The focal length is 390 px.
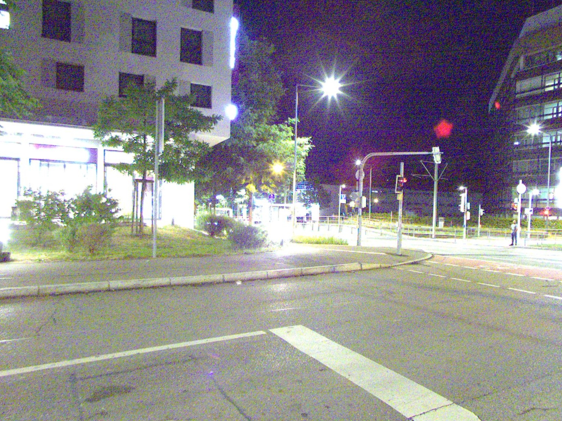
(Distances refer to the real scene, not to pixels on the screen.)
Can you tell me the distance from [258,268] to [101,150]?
1448cm

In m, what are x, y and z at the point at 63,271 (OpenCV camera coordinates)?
(-4.04, 1.09, 7.13)

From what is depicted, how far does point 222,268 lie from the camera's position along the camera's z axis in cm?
845

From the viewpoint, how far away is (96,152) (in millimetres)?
19277

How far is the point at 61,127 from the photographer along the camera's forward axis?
55.6 ft

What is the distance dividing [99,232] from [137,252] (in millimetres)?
1009

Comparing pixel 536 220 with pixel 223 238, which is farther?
pixel 536 220

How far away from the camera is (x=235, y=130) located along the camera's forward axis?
31363 mm

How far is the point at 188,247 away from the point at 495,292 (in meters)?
7.86

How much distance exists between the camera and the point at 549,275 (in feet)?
33.0

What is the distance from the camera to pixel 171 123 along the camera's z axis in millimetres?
14309

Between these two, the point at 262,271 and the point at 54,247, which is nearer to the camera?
the point at 262,271

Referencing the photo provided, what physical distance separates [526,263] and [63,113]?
66.3ft

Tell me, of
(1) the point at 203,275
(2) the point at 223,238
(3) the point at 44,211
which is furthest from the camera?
(2) the point at 223,238

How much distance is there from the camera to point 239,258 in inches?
385

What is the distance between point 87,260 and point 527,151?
6444 centimetres

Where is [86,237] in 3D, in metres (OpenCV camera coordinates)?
(-4.64, 0.63, 9.22)

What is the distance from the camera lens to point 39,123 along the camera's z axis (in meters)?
15.9

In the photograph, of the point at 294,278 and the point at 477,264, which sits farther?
the point at 477,264

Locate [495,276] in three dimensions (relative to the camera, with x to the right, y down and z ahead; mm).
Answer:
(5219, 1543, 9580)

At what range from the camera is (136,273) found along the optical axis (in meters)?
7.41

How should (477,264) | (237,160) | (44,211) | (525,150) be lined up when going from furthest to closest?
(525,150) > (237,160) > (477,264) > (44,211)

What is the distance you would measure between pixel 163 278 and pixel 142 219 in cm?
997
